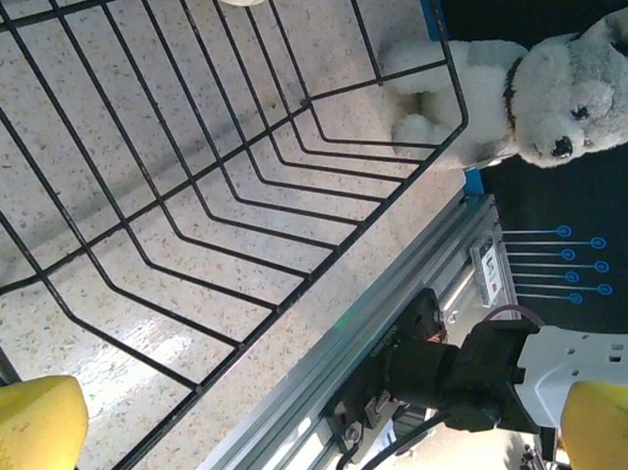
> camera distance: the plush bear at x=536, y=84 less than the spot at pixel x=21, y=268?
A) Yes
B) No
B) No
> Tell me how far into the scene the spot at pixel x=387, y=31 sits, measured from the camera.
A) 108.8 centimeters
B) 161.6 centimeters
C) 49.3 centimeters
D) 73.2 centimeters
C) 49.3 centimeters
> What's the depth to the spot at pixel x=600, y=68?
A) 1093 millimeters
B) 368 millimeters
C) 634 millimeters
B) 368 millimeters
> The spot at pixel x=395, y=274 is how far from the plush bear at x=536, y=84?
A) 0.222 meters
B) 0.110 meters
A) 0.222 meters
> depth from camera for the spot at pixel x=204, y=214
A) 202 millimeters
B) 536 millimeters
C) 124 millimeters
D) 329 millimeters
D) 329 millimeters
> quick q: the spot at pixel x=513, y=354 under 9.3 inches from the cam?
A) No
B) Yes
A) No
